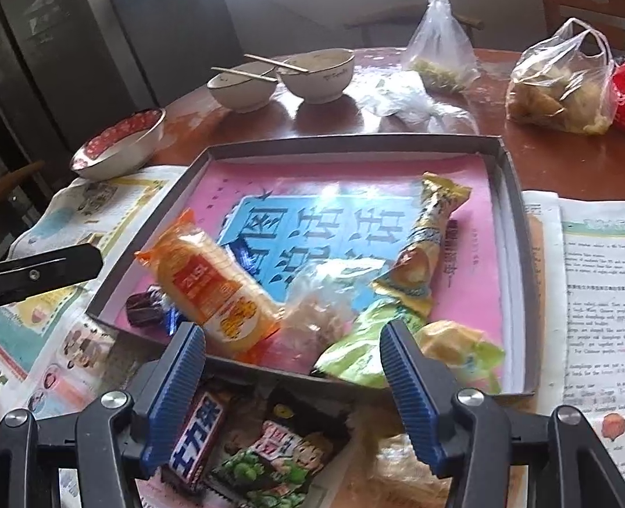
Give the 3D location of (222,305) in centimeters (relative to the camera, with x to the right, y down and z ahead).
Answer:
(-5.3, 3.1, 20.6)

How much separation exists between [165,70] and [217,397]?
103.1 cm

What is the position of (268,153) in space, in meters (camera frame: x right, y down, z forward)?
(-0.045, -0.103, 0.357)

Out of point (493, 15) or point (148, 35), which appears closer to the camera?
point (148, 35)

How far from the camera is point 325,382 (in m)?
0.168

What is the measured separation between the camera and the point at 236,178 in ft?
1.179

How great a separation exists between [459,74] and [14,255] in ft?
2.262

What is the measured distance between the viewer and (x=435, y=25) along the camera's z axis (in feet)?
1.274

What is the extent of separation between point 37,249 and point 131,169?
0.181 m

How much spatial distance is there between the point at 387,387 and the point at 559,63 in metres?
0.398

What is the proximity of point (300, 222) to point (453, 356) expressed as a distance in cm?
17.4

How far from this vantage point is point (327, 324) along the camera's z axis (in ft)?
0.608

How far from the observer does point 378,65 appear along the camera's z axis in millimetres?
562

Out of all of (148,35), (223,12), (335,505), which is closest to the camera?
(335,505)

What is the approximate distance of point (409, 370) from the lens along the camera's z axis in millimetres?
92

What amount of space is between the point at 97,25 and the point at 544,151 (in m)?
0.984

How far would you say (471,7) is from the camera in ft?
3.021

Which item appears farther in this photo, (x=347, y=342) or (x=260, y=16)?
(x=260, y=16)

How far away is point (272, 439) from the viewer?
0.166 metres

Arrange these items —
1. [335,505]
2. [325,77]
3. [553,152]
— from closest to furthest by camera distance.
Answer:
1. [335,505]
2. [553,152]
3. [325,77]

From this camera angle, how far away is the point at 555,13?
2.249ft

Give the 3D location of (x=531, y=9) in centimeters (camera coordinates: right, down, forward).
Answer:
(76.8, -81.6, 83.5)

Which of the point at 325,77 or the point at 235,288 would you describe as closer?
the point at 235,288
